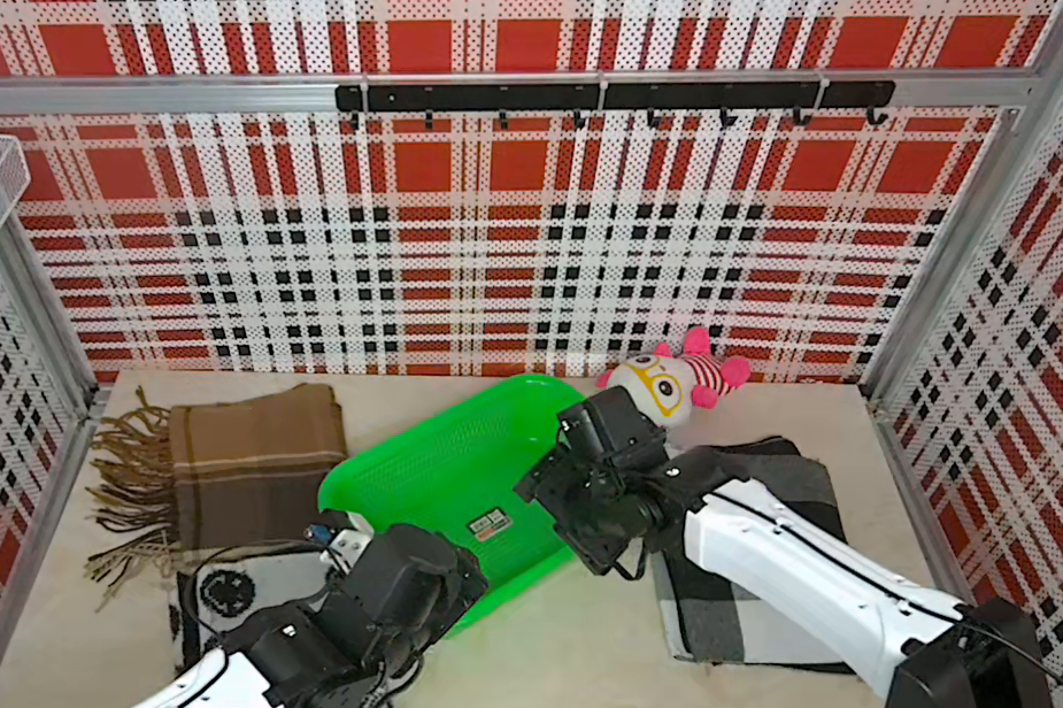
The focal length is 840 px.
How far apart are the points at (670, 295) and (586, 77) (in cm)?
36.9
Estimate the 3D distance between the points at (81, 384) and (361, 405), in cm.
41.6
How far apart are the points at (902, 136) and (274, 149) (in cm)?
73.4
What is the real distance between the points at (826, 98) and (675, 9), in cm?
19.1
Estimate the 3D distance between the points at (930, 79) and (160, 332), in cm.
101.4
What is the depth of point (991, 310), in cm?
102.7
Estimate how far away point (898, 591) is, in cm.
51.7
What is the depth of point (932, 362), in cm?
115.9
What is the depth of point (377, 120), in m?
0.96
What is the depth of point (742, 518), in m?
0.59
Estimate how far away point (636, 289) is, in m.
1.17
